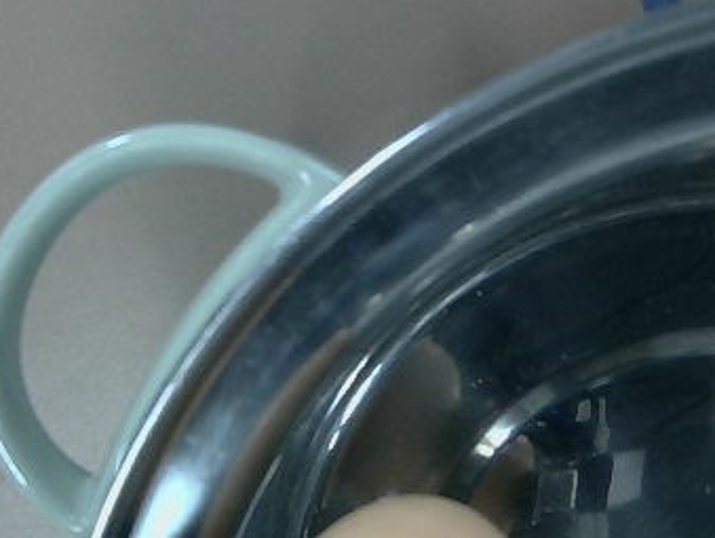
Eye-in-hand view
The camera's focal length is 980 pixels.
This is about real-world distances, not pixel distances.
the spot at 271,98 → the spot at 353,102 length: 2.2 centimetres
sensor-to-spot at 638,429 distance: 21.7 centimetres
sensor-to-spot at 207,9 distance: 26.8 centimetres
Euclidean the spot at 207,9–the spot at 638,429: 15.6 centimetres
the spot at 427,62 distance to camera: 26.4 centimetres
